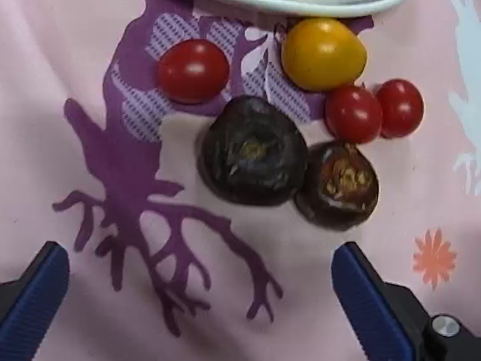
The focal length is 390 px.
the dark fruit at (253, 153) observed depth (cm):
16.1
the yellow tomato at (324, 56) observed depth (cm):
17.3
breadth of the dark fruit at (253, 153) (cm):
4.6
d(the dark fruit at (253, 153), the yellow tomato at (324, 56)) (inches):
2.3
